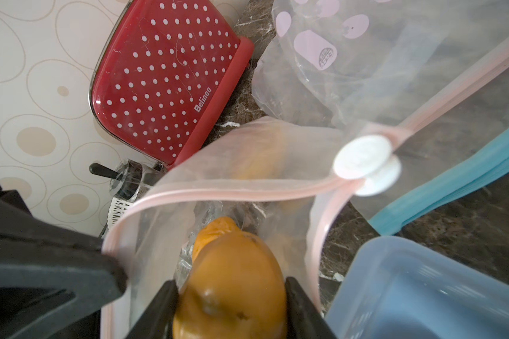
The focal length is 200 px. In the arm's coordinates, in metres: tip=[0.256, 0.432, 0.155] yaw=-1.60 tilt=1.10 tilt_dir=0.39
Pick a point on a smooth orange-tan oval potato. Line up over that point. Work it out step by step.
Smooth orange-tan oval potato: at (232, 307)
Where the gripper would land: (231, 290)
Offset right in the image ~ 0.016 m
Offset up in the image ~ -0.006 m
Image right, in the arm's axes = (cos(yaw), sin(yaw)) = (cos(-1.60), sin(-1.60)) = (-0.029, -1.000)
Image up, in the arm's axes = (-sin(yaw), cos(yaw)) = (1.000, -0.029)
Move = offset right * image right + offset up * image up = 0.016 * (-0.029, -1.000) + (-0.006) * (1.000, -0.029) = (-0.006, -0.016) m
Target = tip + move = (0.256, 0.432) + (-0.006, -0.016) = (0.250, 0.416) m
Length of the move = sqrt((-0.006)**2 + (-0.016)**2) = 0.017 m
Already lined up (within 0.02 m)? 0.017 < 0.02, so yes
